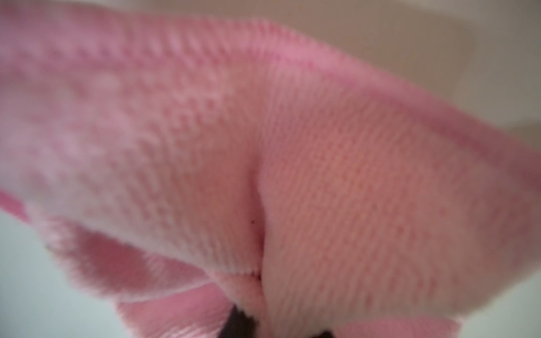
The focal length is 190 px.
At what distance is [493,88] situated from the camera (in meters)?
0.066

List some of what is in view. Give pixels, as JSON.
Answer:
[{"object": "pink cloth", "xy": [292, 175]}]

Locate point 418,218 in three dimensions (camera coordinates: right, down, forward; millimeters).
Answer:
(63, 20, 81)

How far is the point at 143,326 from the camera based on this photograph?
0.089 metres

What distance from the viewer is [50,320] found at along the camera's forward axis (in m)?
0.111

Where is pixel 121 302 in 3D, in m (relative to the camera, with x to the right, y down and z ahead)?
(-0.073, 0.062, 0.092)

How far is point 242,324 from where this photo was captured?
0.064 metres

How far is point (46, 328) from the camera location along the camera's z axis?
116 mm

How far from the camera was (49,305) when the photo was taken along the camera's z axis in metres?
0.107

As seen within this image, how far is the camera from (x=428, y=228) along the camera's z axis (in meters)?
0.081

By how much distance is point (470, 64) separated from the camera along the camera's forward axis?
6.1 centimetres
